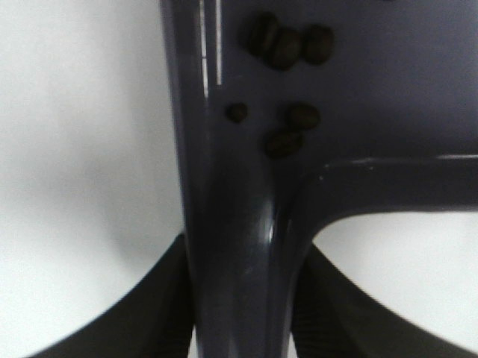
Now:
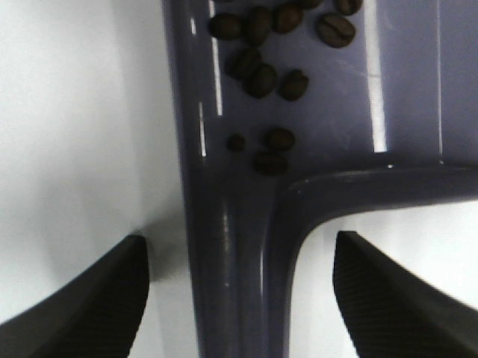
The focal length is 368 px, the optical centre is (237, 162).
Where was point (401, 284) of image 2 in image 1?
on the gripper
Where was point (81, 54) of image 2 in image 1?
out of view
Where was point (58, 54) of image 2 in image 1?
out of view
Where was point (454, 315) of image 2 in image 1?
on the gripper
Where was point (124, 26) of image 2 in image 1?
out of view
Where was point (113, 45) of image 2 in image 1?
out of view
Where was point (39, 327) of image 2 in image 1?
on the gripper
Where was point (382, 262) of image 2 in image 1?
on the gripper
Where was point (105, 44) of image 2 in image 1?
out of view
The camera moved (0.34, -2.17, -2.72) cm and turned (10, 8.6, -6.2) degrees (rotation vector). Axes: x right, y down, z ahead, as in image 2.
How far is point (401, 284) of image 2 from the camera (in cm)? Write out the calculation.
Same point in image 1: it moves with the camera, so can't triangulate
Estimated depth ≈ 8.6 cm
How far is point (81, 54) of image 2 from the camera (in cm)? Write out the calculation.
Same point in image 1: out of view, so can't triangulate
Estimated depth ≈ 10.6 cm
